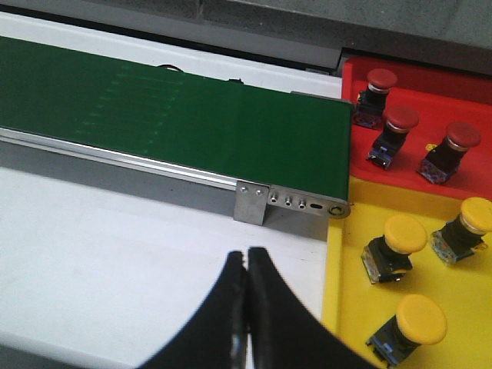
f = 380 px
The red tray seen at (x=444, y=96) and the yellow tray seen at (x=357, y=307): which one is nearer to the camera? Reply in plain English. In the comparison between the red tray seen at (x=444, y=96) and the yellow tray seen at (x=357, y=307), the closer to the camera is the yellow tray.
Calculate the distance from the yellow button seen at (x=405, y=234) to the yellow tray seen at (x=357, y=307). Roughly is fine. Reply in plain English. The 3D distance between the yellow button seen at (x=405, y=234) and the yellow tray seen at (x=357, y=307) comes to 9 cm.
Camera-wise, the yellow button seen at (x=405, y=234) or the red button seen at (x=462, y=132), which is closer? Reply in plain English. Of the yellow button seen at (x=405, y=234) and the red button seen at (x=462, y=132), nearest the camera position is the yellow button.
Check whether the width of the yellow button seen at (x=405, y=234) is under 5 cm. yes
